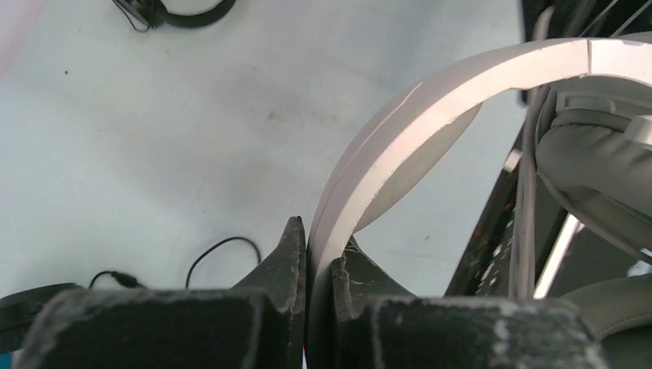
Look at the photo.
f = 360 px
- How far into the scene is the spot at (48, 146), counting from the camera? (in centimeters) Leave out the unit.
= 50.9
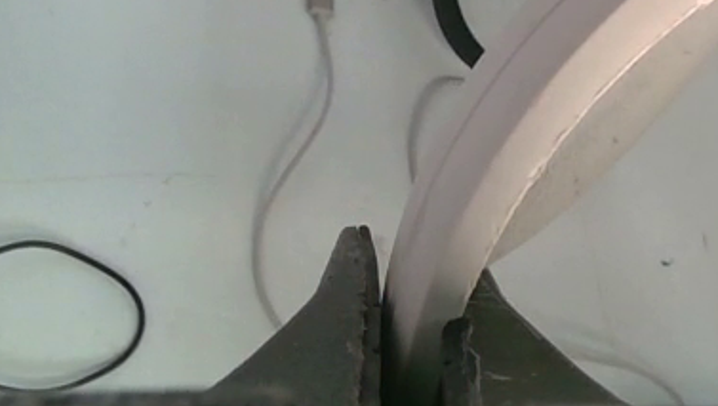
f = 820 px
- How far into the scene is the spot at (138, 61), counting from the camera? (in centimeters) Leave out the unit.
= 52.3
